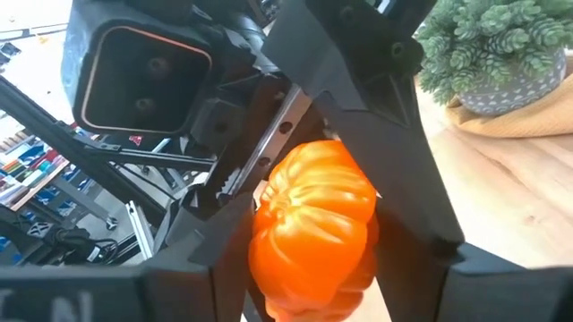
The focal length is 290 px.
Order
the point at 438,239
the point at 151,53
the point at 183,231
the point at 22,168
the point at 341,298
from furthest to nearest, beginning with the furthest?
the point at 22,168
the point at 183,231
the point at 151,53
the point at 341,298
the point at 438,239

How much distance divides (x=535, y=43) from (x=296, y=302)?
0.282 metres

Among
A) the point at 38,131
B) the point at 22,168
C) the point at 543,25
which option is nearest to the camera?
the point at 543,25

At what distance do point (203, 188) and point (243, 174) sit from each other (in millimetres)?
26

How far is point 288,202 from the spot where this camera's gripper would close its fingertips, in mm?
21

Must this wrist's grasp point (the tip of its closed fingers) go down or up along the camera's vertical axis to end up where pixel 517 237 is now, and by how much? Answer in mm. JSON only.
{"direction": "down", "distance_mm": 44}

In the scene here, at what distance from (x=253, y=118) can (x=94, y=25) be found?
0.071m

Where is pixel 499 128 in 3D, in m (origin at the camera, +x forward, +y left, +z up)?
(0.289, -0.215, 0.030)

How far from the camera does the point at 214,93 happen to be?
132 mm

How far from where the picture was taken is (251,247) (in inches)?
3.46

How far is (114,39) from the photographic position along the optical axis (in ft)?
0.326

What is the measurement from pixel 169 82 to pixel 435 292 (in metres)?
0.116

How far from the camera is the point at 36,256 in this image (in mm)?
599

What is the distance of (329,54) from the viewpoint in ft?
0.324

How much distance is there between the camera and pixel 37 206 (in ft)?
10.726

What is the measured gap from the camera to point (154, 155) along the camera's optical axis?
0.538 m

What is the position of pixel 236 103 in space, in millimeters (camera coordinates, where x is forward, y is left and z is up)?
(136, 23, 26)

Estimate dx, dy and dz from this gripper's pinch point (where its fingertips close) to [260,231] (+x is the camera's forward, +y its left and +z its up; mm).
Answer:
(-18, 19, -4)

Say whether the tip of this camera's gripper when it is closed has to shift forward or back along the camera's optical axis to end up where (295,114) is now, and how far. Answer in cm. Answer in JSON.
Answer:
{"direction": "forward", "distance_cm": 2.7}

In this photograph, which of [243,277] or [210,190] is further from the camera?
[210,190]

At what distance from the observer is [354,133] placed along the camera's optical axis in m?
0.092

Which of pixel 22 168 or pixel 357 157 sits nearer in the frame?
pixel 357 157

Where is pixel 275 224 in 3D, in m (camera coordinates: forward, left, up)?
(0.088, 0.003, -0.020)

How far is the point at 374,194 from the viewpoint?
0.088 meters

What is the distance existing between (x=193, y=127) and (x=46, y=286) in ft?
0.351

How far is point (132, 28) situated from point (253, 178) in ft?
0.269

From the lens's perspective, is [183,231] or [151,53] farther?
[183,231]
